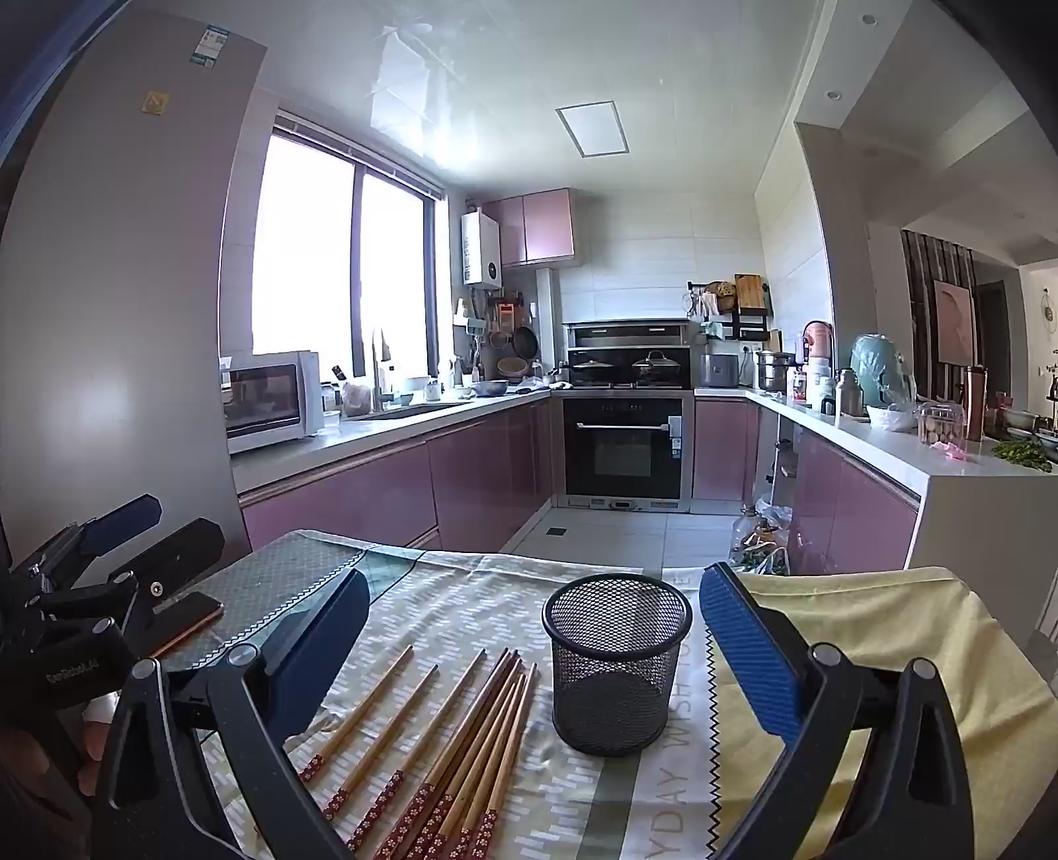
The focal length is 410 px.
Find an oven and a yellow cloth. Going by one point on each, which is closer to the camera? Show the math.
Oven: at (626, 458), depth ~ 253.0 cm
Yellow cloth: at (861, 625), depth ~ 26.9 cm
Comparison: 26.9 < 253.0
Closer to the camera: yellow cloth
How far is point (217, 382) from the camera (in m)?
0.535
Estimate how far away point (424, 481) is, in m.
1.335
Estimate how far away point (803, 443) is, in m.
1.170
